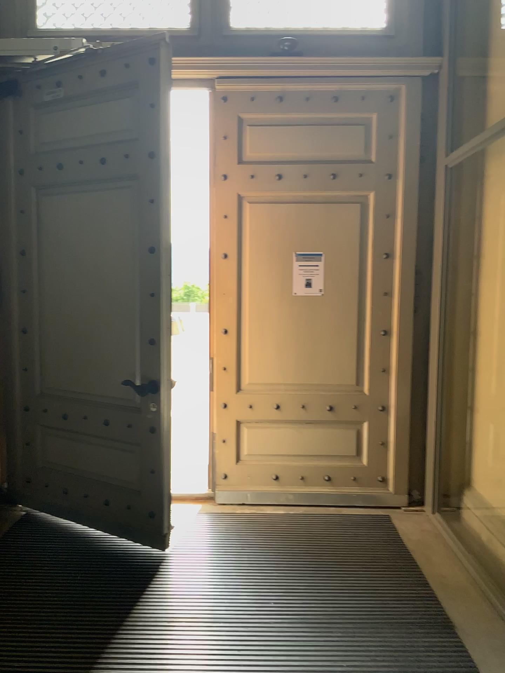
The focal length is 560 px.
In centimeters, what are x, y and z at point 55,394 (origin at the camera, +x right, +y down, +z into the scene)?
(-129, 43, 369)

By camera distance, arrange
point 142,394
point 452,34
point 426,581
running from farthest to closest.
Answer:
point 452,34
point 142,394
point 426,581

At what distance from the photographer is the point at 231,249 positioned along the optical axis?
3.83 m

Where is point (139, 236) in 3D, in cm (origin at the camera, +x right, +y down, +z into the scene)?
(-64, -53, 321)

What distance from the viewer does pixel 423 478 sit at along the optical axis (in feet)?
12.7

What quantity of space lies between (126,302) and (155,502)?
46.4 inches

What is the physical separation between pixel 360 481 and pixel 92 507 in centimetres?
182

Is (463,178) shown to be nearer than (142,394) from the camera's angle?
No

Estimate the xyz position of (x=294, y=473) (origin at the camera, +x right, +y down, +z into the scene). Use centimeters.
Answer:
(30, 102, 395)

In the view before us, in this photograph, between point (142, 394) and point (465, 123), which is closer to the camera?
point (142, 394)

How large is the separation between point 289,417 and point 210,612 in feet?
5.02

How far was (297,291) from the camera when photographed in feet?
12.6

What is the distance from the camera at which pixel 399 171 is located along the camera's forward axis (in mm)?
3752

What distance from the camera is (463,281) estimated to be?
12.2 ft

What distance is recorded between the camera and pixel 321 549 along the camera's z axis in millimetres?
3285

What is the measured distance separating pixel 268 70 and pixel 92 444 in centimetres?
266

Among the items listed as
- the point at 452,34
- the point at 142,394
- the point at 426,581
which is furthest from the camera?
the point at 452,34

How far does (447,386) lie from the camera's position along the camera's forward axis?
149 inches

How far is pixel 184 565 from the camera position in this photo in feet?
10.1

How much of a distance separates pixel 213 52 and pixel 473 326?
2.47m

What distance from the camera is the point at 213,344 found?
3.87 metres

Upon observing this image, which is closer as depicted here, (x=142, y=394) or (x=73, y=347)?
(x=142, y=394)

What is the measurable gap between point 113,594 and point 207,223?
234 centimetres
